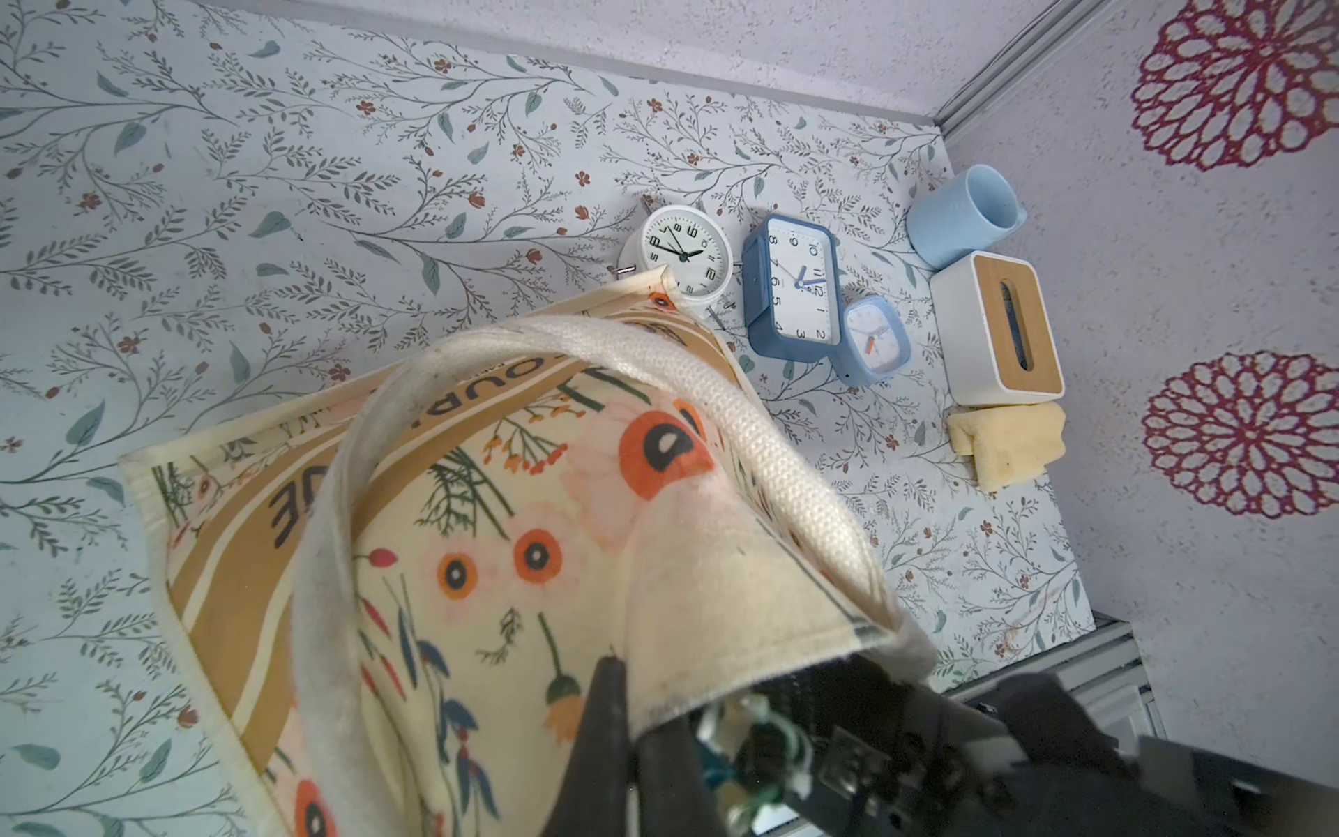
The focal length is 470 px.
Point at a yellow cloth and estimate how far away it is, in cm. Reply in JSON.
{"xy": [1011, 437], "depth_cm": 58.0}
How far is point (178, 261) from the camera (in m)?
0.360
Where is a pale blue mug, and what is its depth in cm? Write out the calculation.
Pixel: (969, 213)
Opposite edges: (943, 186), (982, 248)
Span in the image = sqrt((982 - 943)^2 + (248 - 186)^2) = 73 px
True span: about 8.9 cm
Depth = focal length * true span / span in the image = 470 * 8.9 / 73 = 57.3 cm
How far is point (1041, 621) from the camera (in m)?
0.561
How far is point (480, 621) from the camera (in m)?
0.138
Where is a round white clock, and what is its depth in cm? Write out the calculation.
Pixel: (681, 242)
Opposite edges: (640, 226), (728, 278)
Span in the image = sqrt((728 - 640)^2 + (278 - 226)^2) = 102 px
True span: about 9.8 cm
Depth = focal length * true span / span in the image = 470 * 9.8 / 102 = 45.2 cm
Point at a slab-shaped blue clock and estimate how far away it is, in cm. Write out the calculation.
Pixel: (792, 291)
Opposite edges: (788, 217), (796, 361)
Span in the image = sqrt((796 - 788)^2 + (361 - 217)^2) = 144 px
True span: about 15.1 cm
Depth = focal length * true span / span in the image = 470 * 15.1 / 144 = 49.3 cm
